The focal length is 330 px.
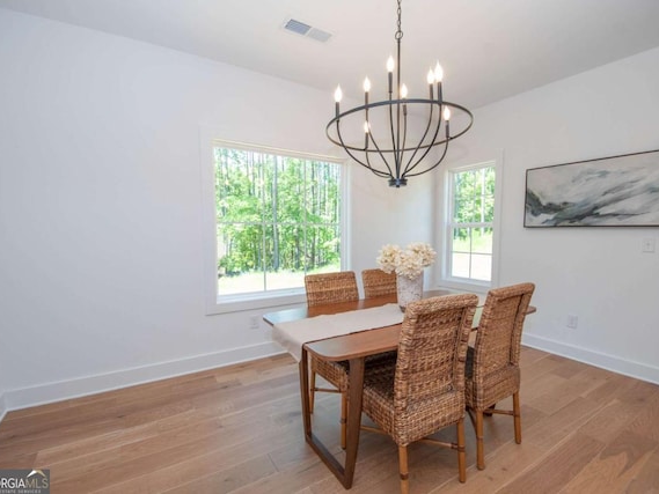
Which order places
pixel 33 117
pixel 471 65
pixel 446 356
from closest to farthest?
pixel 446 356 < pixel 33 117 < pixel 471 65

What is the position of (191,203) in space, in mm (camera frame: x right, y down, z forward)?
(-1189, -382, 2907)

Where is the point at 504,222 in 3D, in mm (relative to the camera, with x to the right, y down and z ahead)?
(1998, -276, 3610)

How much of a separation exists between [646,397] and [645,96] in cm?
239

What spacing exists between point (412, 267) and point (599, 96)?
8.30 feet

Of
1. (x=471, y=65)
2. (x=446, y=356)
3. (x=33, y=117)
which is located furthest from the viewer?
(x=471, y=65)

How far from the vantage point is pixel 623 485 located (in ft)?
5.13

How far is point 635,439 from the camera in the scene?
6.18 feet

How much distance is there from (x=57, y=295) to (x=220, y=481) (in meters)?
1.84

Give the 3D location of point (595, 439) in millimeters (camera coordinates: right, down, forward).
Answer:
(1627, 1172, 1902)

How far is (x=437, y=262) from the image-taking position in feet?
14.4

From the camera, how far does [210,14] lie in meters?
2.28

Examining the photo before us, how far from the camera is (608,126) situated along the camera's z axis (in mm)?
2751

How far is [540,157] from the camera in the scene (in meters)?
3.24

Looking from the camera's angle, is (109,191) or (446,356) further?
(109,191)

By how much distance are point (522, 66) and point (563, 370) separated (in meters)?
2.75

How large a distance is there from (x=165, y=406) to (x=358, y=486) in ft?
5.07

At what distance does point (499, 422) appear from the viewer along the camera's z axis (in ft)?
6.90

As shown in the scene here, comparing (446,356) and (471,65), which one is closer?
(446,356)

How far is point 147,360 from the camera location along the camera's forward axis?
2804 mm

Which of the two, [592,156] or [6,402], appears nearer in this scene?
[6,402]

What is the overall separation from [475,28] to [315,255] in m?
2.47

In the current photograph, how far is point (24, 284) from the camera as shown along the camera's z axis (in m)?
2.40
